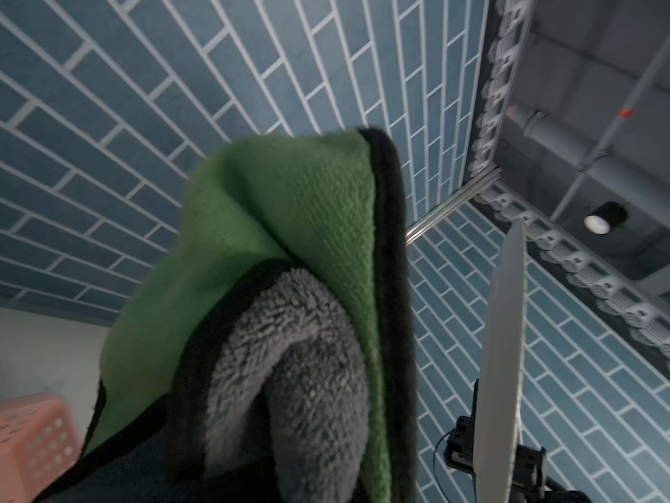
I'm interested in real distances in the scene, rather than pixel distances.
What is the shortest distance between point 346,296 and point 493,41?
67.1cm

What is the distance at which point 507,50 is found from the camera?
1.911 feet

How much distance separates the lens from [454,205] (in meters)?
0.892

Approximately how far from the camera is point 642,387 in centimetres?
64.5

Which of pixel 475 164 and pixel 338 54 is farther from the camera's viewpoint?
pixel 475 164

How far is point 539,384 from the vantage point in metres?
0.693

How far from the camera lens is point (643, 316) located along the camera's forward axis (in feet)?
2.228

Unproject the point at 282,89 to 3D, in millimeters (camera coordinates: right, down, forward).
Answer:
(-74, -206, 392)

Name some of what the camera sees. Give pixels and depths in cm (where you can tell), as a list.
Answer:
- cloth (294, 269): 6.1 cm
- round plate (501, 348)

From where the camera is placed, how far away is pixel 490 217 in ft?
2.855

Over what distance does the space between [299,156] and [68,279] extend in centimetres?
53.3

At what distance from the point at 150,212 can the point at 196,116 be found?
0.519ft

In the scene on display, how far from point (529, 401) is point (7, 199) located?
39.44 inches

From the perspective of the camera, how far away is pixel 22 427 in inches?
10.51

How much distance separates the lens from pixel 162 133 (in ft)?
1.138

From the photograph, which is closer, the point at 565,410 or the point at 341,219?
the point at 341,219

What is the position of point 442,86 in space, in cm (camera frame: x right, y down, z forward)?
(19.9, -28.9, 55.8)

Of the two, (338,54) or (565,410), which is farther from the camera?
(565,410)
